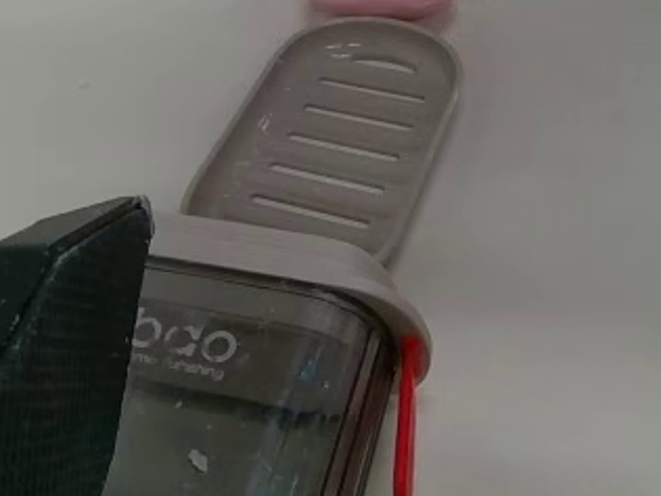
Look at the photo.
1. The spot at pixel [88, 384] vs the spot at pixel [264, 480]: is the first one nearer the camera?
Yes.
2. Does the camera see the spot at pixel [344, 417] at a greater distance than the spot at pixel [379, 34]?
No.
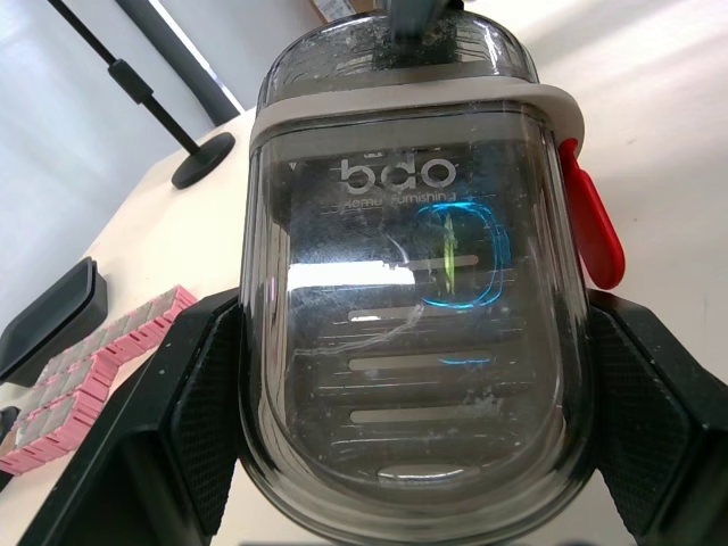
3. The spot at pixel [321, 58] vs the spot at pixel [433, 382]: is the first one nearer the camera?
No.
